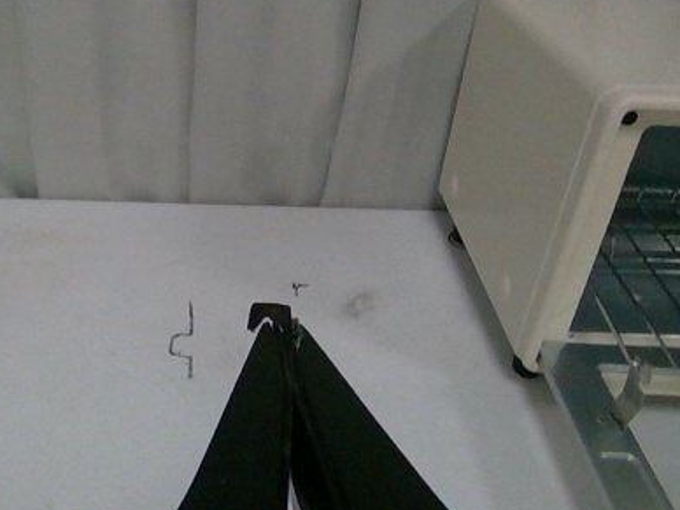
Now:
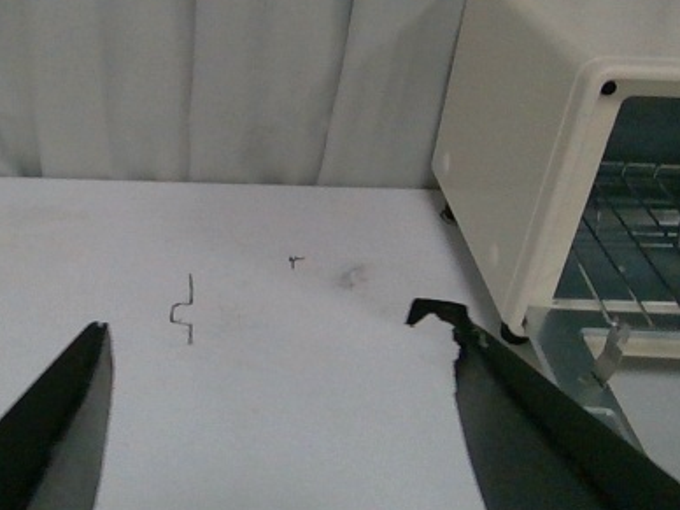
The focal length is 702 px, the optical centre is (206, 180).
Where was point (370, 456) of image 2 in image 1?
hidden
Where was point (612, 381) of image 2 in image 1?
[633, 423]
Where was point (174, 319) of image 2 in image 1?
[173, 351]
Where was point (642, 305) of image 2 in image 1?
[661, 339]
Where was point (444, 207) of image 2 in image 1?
[451, 230]
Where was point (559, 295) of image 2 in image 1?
[575, 328]
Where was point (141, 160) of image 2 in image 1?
[139, 181]
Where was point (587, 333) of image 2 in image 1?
[605, 370]
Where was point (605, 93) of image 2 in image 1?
[625, 124]
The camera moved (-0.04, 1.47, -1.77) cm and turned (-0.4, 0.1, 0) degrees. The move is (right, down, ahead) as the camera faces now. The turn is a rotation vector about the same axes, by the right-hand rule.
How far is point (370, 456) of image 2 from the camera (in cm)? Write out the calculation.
Same point in image 1: hidden, so can't triangulate
Depth: about 39.8 cm
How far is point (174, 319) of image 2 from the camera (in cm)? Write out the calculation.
Same point in image 1: (173, 351)
Lens distortion: small
Corrected for the turn = (173, 351) rotated by (0.4, -0.1, 0) degrees = (172, 346)
Shift in y = 346 - 319 = 27 px
Pixels from centre = 346 - 180 = 166 px
Depth = (focal length * move down - pixels from centre * move ahead) / shift = (702 * 1.47 - 166 * (-1.77)) / 27 = (1031.94 - (-293.82)) / 27 = 1325.76 / 27 = 49.1 cm
